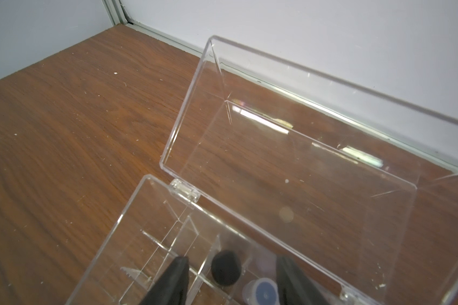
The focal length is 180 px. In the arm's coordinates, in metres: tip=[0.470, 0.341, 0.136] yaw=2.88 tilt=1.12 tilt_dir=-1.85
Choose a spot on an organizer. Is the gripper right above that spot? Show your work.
Organizer: pixel (306, 167)
Where the gripper would land: (222, 274)
Gap right in the image ≈ 0.121 m
Gap up in the image ≈ 0.137 m
Image right, in the arm's axes = (cos(yaw), sin(yaw)) = (cos(2.88), sin(2.88)) = (-0.966, 0.259)
Image up, in the arm's axes = (-sin(yaw), cos(yaw)) = (-0.259, -0.966)
Move = gap right * image right + gap up * image up = 0.121 * (-0.966, 0.259) + 0.137 * (-0.259, -0.966) = (-0.152, -0.101) m
Target = tip + move = (0.470, 0.341) + (-0.152, -0.101) = (0.318, 0.240) m
Distance to move = sqrt((-0.152)^2 + (-0.101)^2) = 0.182 m
Lined up (within 0.02 m)? 0.182 >= 0.02, so no
